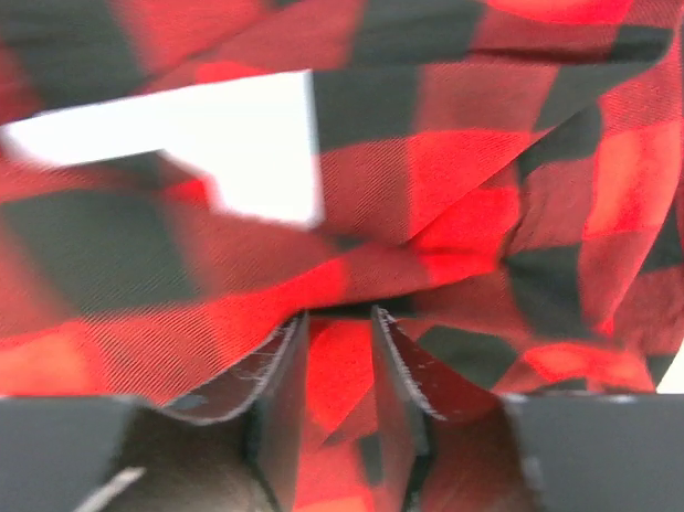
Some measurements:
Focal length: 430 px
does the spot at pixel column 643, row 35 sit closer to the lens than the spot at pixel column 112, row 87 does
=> No
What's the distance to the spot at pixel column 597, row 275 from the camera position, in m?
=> 0.182 m
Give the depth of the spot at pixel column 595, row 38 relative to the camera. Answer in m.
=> 0.154 m
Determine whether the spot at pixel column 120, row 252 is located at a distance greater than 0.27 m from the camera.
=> No
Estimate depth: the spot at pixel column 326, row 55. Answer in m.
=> 0.139 m
